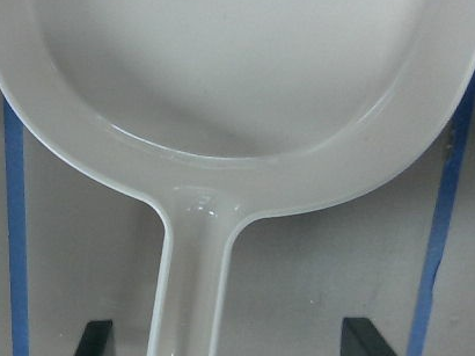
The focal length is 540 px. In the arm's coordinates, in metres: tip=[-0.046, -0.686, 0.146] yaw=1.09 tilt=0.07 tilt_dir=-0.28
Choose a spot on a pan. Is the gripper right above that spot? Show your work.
Pan: at (239, 34)
Where the gripper would land: (216, 233)
Gap right in the picture ≈ 0.013 m
Gap up in the picture ≈ 0.089 m
Picture right, in the arm's axes = (cos(yaw), sin(yaw)) = (cos(1.09), sin(1.09)) = (0.462, 0.887)
Picture up, in the arm's axes = (-sin(yaw), cos(yaw)) = (-0.887, 0.462)
Move = gap right * picture right + gap up * picture up = 0.013 * (0.462, 0.887) + 0.089 * (-0.887, 0.462) = (-0.073, 0.053) m
Goal = tip + move = (-0.046, -0.686) + (-0.073, 0.053) = (-0.119, -0.633) m
Length of the move = sqrt((-0.073)^2 + 0.053^2) = 0.090 m
Lined up (within 0.02 m)? 0.090 >= 0.02, so no
